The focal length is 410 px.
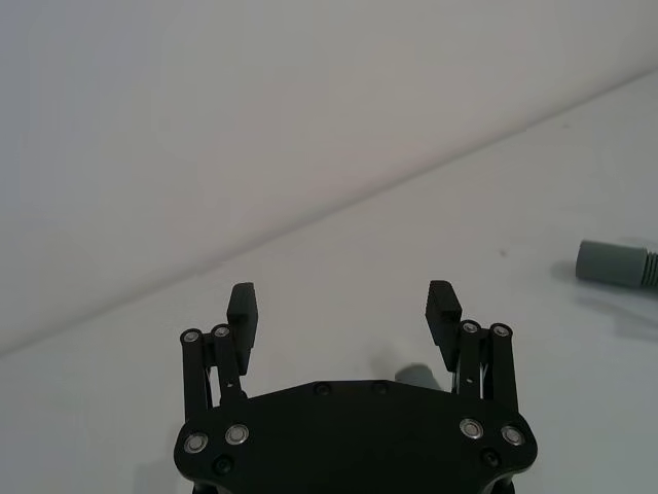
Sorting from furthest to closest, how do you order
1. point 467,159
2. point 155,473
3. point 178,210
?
1. point 467,159
2. point 178,210
3. point 155,473

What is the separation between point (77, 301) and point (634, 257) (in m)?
0.45

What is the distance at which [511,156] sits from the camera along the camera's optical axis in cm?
50.3

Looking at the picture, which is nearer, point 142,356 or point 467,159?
point 142,356

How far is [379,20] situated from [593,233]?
278mm

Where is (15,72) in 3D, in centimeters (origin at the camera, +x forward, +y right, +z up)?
(25.8, -20.1, 11.3)

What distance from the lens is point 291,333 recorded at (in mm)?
300

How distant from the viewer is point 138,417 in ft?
0.86

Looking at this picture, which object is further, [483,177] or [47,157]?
[483,177]

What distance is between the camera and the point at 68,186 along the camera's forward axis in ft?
1.00

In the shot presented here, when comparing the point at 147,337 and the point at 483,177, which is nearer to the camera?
the point at 147,337

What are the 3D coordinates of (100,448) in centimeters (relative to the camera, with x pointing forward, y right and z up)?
(24.8, -14.1, -12.3)

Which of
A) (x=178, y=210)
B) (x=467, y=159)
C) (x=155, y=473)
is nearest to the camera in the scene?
(x=155, y=473)

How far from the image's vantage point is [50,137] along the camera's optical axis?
0.931 feet

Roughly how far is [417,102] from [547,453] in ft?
1.18

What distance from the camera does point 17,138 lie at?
274 millimetres

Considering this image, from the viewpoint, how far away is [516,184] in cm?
44.7

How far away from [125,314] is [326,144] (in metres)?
0.24

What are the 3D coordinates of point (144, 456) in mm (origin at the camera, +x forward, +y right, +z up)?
(242, -111, -125)

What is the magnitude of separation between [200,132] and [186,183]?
0.153 feet

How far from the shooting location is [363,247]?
378 mm

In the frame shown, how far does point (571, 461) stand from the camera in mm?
210

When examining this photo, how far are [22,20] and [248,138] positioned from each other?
170mm
